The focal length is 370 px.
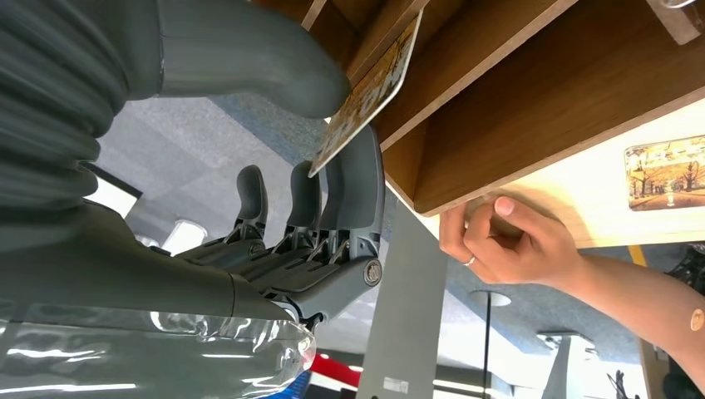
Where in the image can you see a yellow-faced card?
[367,96]

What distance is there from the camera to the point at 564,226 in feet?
1.113

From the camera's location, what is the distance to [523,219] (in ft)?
1.044

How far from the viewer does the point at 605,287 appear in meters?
0.349

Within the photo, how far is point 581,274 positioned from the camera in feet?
1.127
